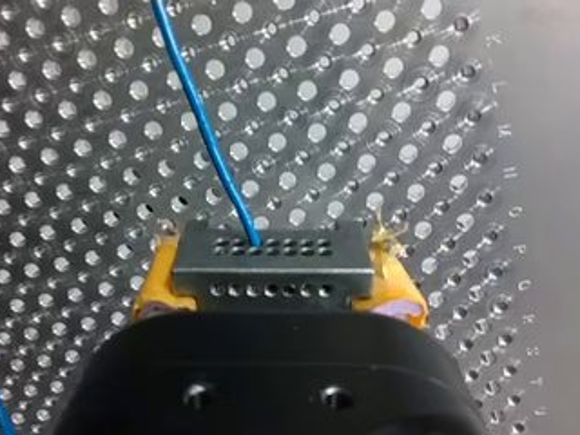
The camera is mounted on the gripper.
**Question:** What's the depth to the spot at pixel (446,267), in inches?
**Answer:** 11.0in

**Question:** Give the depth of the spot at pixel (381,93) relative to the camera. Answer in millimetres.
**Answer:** 252mm

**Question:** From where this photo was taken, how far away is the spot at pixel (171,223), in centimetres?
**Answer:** 29.2cm

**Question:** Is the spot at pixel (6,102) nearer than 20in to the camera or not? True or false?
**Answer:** true

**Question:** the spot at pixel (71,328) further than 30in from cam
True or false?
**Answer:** false

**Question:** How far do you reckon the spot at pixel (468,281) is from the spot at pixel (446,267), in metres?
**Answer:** 0.014m

